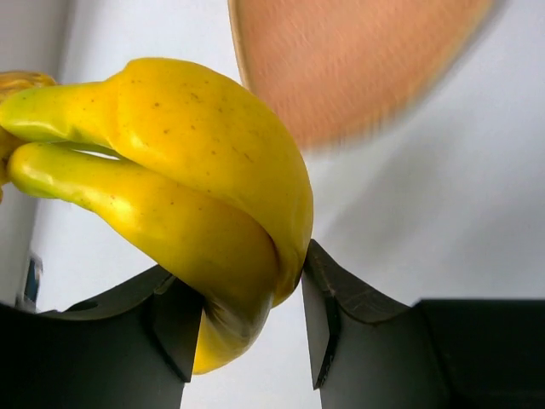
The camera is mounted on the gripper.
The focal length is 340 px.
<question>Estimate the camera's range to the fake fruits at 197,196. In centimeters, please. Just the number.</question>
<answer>8.6</answer>
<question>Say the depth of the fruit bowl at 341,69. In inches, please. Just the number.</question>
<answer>11.7</answer>
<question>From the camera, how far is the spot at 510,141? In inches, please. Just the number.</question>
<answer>11.1</answer>
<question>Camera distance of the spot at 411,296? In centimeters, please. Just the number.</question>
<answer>34.2</answer>
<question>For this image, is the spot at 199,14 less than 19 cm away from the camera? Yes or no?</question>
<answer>no</answer>
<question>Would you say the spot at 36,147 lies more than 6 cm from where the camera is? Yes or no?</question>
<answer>yes</answer>
